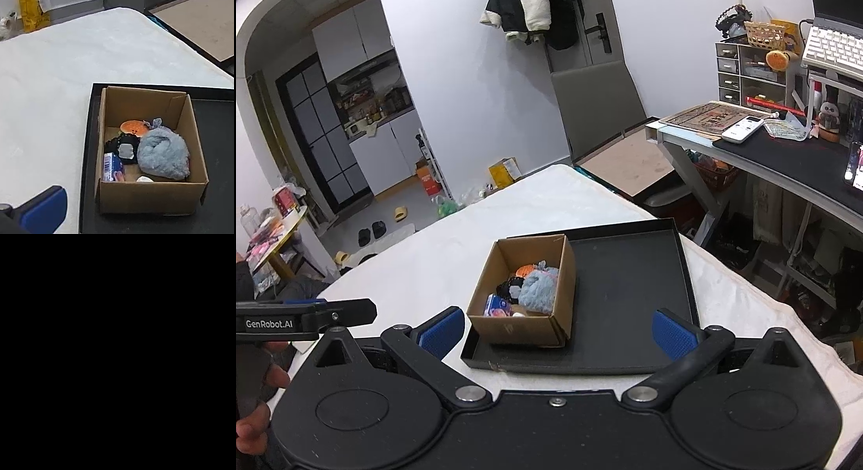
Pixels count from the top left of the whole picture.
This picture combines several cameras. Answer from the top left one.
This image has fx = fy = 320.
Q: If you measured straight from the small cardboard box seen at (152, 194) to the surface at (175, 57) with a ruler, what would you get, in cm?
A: 45.2 cm
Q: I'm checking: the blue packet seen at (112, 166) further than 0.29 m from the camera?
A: Yes
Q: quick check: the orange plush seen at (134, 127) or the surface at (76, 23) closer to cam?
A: The orange plush seen at (134, 127)
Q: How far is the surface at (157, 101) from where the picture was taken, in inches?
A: 21.2 in
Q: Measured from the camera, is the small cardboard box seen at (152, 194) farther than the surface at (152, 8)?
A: No
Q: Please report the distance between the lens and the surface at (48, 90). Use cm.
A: 67.2 cm
